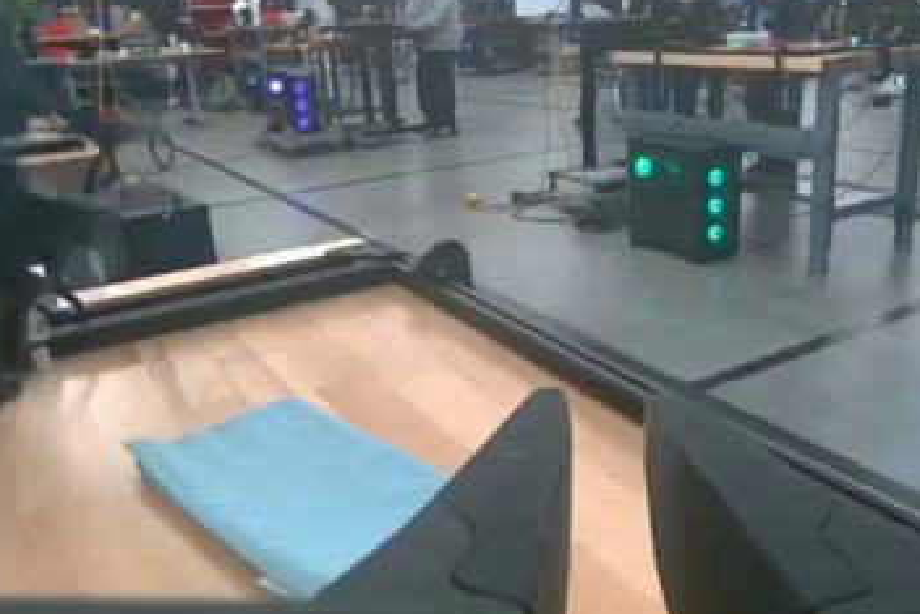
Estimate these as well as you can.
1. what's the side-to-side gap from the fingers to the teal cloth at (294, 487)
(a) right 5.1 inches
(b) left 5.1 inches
(b) left 5.1 inches
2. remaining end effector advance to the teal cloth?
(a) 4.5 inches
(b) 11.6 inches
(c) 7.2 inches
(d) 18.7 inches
(b) 11.6 inches
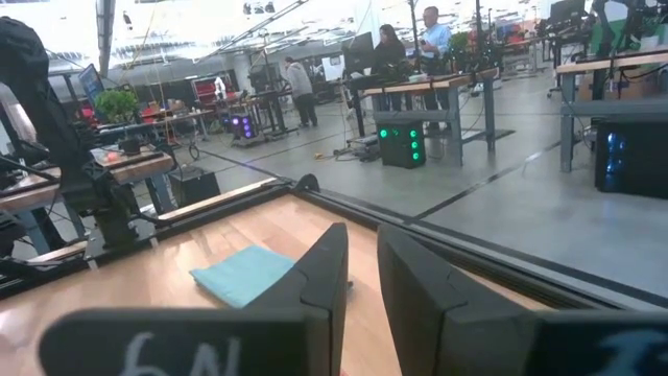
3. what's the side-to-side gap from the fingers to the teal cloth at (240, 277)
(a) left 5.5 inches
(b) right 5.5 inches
(a) left 5.5 inches
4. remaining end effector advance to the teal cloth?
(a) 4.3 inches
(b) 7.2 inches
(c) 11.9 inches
(c) 11.9 inches
